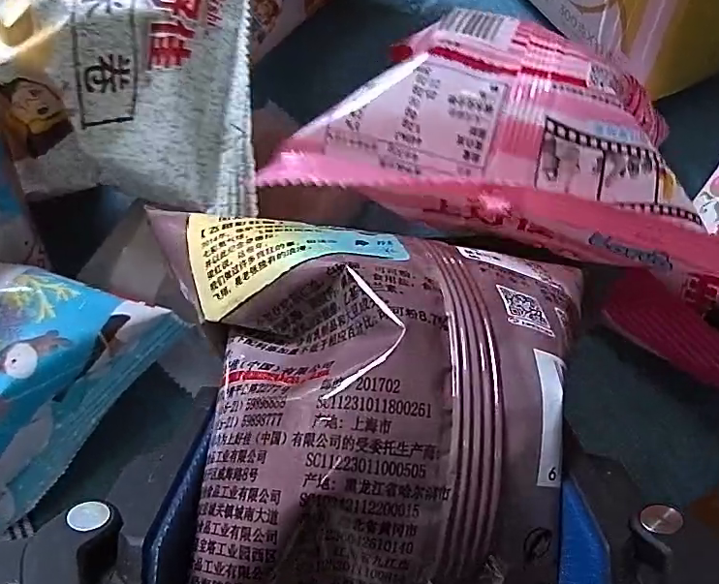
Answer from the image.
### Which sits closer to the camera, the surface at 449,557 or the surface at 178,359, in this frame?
The surface at 449,557

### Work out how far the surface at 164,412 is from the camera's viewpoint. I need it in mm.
~182 mm

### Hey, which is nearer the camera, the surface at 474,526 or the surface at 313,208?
The surface at 474,526

